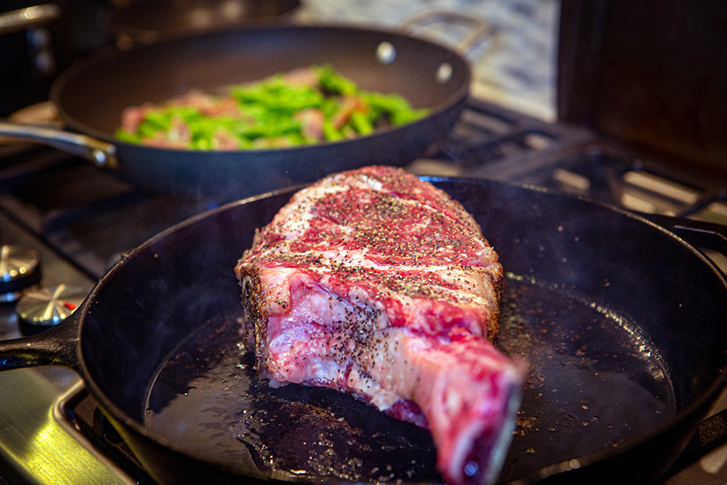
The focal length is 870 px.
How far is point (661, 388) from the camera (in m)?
0.459
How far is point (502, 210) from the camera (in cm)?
53.3
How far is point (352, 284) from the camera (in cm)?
44.5
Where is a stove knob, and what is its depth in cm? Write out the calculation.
Location: (46, 307)
Opposite edges: (17, 320), (82, 291)
Size in the image = √((82 − 17)² + (320 − 291)²) = 71 px
True size ≈ 4.1 cm
Distance from the camera = focal length × true size ÷ size in the image = 870 × 4.1 ÷ 71 = 50.2 cm
